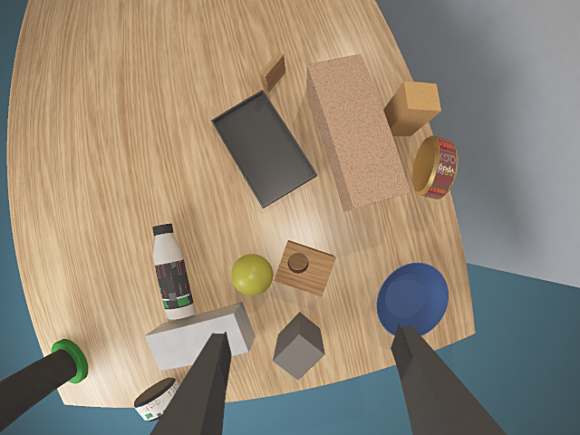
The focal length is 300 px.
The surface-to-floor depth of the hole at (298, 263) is 0.03 m.
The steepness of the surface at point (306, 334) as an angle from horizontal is 89°.
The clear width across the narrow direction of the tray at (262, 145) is 0.08 m.
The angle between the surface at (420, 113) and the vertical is 1°.
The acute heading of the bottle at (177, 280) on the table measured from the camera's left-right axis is 79°.
